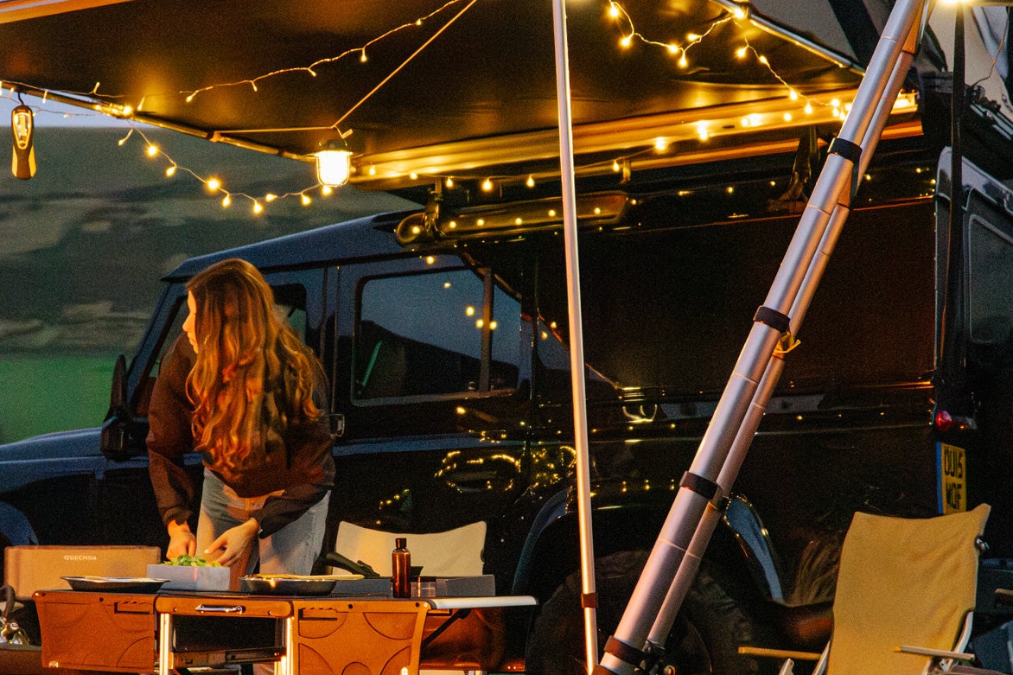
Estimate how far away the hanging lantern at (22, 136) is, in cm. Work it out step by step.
Endpoints: (21, 101), (25, 179)
Actual size ≈ 28.2 cm
Apparent size = sqrt((25 - 21)^2 + (179 - 101)^2) = 78 px
Focal length ≈ 1540 px
Distance from the camera = focal length * actual size / apparent size = 1540 * 28.2 / 78 = 556.8 cm
